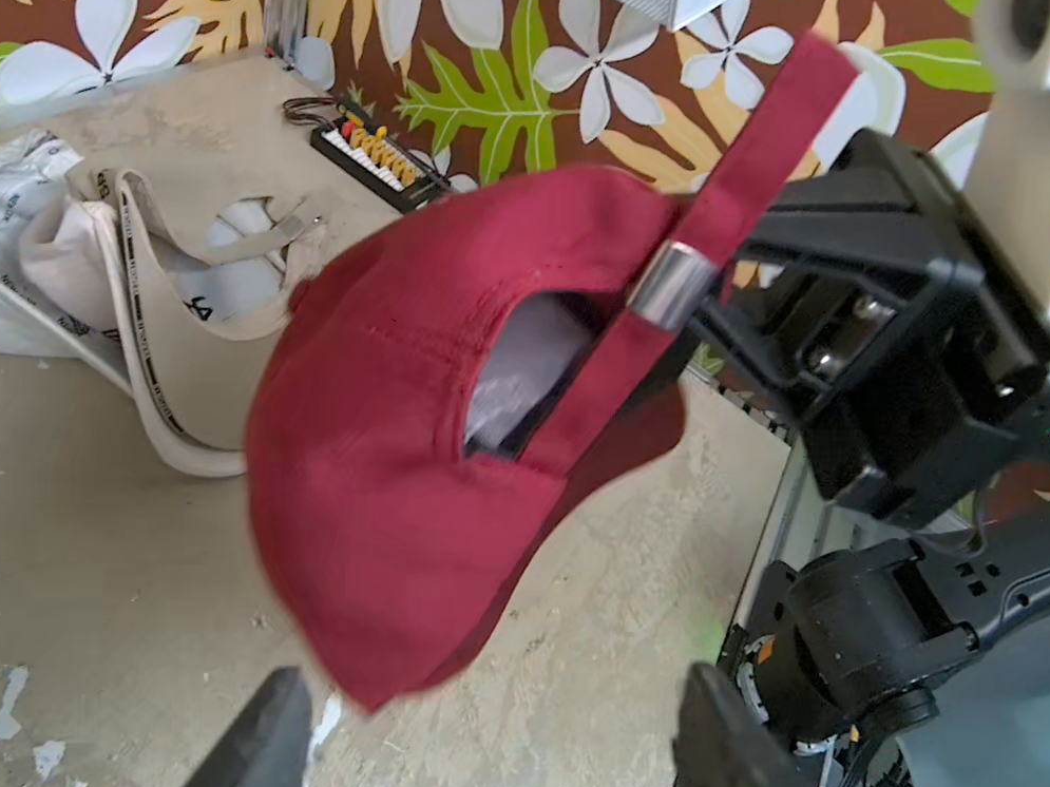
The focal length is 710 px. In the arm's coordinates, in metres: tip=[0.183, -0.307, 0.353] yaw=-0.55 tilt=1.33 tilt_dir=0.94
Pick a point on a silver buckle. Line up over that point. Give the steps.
Silver buckle: pixel (668, 282)
Spot straight below the gripper: below the image
Error right in the image ≈ 0.046 m
Error up in the image ≈ 0.102 m
Image right, in the arm's axes = (cos(yaw), sin(yaw)) = (cos(-0.55), sin(-0.55)) = (0.853, -0.523)
Image up, in the arm's axes = (-sin(yaw), cos(yaw)) = (0.523, 0.853)
Move = error right × image right + error up × image up = 0.046 × (0.853, -0.523) + 0.102 × (0.523, 0.853) = (0.093, 0.063) m
Target = tip + move = (0.183, -0.307) + (0.093, 0.063) = (0.276, -0.244) m
Distance to move = √(0.093² + 0.063²) = 0.112 m
Lined up before moving (within 0.02 m)? 0.112 ≥ 0.02, so no
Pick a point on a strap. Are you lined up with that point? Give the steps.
Strap: pixel (755, 166)
Spot straight below the gripper: below the image
Error right in the image ≈ 0.060 m
Error up in the image ≈ 0.119 m
Image right, in the arm's axes = (cos(yaw), sin(yaw)) = (cos(-0.55), sin(-0.55)) = (0.853, -0.523)
Image up, in the arm's axes = (-sin(yaw), cos(yaw)) = (0.523, 0.853)
Move = error right × image right + error up × image up = 0.060 × (0.853, -0.523) + 0.119 × (0.523, 0.853) = (0.113, 0.070) m
Target = tip + move = (0.183, -0.307) + (0.113, 0.070) = (0.296, -0.237) m
Distance to move = √(0.113² + 0.070²) = 0.133 m
Lined up (within 0.02 m)? 0.133 ≥ 0.02, so no
